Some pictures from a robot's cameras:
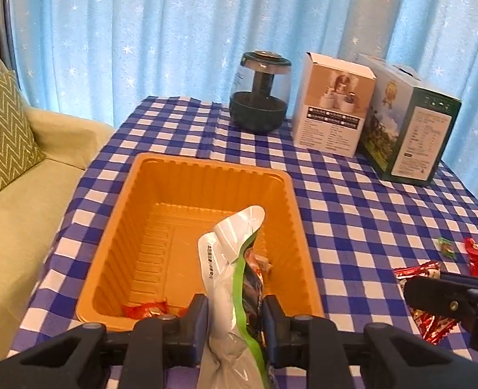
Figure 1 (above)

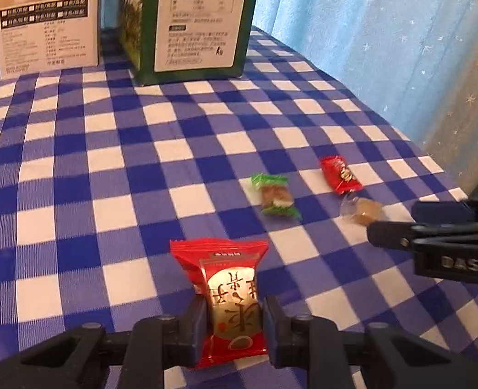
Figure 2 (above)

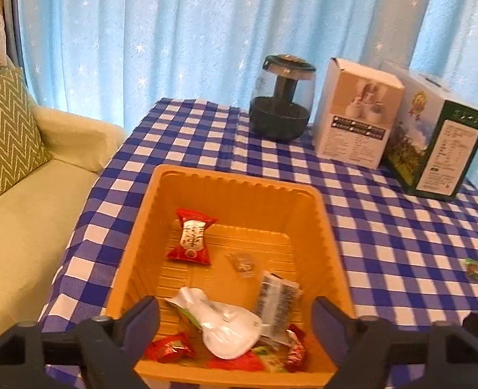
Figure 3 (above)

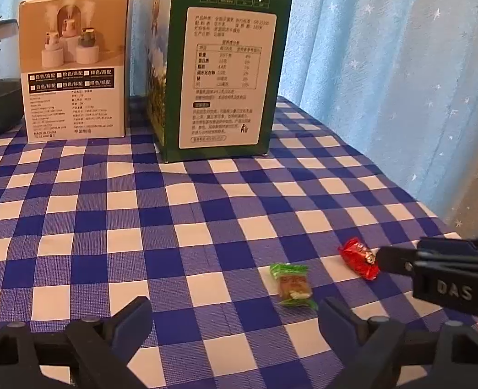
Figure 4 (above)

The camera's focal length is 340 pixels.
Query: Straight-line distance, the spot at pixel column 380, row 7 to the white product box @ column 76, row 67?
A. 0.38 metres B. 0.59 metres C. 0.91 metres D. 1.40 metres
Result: B. 0.59 metres
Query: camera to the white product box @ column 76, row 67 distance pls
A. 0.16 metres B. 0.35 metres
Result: B. 0.35 metres
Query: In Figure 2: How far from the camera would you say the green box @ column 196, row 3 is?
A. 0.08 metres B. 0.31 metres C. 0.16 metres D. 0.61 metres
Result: B. 0.31 metres
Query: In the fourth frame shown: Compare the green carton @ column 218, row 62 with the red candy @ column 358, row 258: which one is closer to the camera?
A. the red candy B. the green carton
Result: A. the red candy
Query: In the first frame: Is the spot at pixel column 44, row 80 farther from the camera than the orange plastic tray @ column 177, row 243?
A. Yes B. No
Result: A. Yes
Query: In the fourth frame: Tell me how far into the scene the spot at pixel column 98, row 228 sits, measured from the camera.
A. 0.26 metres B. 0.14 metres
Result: A. 0.26 metres
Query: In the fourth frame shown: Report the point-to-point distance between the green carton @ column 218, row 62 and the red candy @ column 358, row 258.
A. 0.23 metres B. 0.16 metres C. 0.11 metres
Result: A. 0.23 metres
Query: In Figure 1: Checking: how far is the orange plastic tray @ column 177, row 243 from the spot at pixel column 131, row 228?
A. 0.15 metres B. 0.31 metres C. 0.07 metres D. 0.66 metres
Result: C. 0.07 metres
